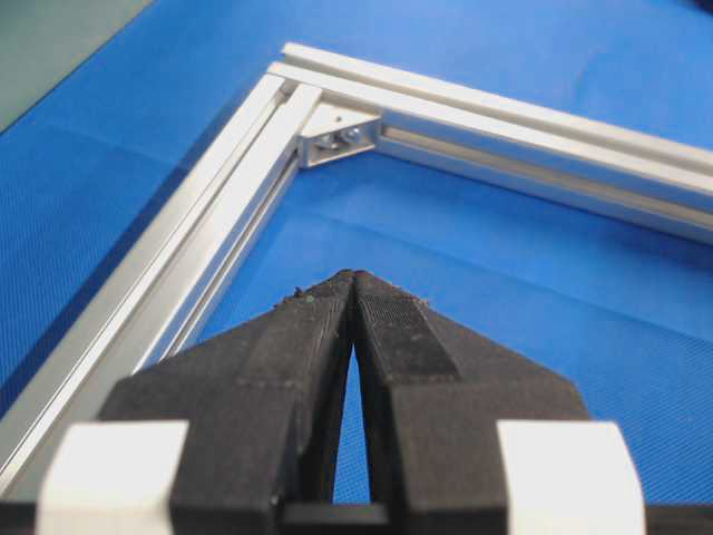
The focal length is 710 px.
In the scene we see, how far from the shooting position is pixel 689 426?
0.254 meters

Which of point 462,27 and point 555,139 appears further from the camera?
point 462,27

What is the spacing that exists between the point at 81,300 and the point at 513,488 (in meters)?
0.234

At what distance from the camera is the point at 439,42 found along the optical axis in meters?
0.399

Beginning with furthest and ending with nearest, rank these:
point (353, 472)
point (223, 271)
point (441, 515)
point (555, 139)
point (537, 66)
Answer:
point (537, 66)
point (555, 139)
point (223, 271)
point (353, 472)
point (441, 515)

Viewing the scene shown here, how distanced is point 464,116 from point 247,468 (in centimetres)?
26.2

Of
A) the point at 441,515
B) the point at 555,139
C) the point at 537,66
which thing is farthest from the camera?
the point at 537,66

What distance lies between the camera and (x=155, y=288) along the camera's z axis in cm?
24.1

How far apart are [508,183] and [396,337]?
0.233 meters

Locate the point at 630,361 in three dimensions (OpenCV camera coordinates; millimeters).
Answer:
(109, 38, 270)

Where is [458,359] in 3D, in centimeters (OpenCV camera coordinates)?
(1.4, 1.2, 8.6)

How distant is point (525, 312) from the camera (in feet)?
0.918

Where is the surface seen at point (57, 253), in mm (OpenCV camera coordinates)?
(-114, -4, 281)

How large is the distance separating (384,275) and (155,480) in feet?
0.740

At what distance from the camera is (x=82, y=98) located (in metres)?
0.344

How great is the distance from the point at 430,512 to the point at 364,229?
0.243 metres

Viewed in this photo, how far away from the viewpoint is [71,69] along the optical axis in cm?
36.3

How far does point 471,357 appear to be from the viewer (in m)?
0.086

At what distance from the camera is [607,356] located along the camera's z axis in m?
0.270

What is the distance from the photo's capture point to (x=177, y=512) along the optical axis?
0.198 ft

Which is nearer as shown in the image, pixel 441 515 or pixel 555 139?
pixel 441 515

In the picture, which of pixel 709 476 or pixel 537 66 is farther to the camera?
pixel 537 66

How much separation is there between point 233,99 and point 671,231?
8.39 inches
